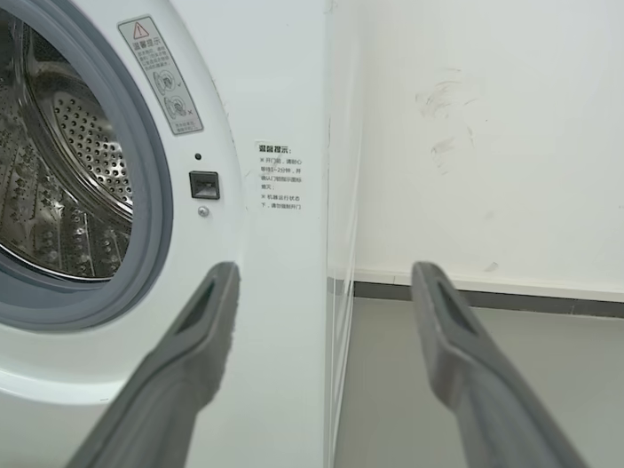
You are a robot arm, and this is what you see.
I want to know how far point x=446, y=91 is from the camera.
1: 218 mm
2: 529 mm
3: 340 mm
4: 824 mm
4
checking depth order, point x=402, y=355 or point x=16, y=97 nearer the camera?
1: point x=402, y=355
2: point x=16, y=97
2
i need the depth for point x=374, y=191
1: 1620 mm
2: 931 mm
2
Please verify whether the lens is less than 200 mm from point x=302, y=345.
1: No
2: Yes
1
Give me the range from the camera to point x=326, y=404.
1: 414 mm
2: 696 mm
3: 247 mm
1
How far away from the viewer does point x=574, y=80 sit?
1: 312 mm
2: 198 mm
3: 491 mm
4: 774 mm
4
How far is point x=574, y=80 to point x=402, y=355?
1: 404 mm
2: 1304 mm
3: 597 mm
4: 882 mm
3
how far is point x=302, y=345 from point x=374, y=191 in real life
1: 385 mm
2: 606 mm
2
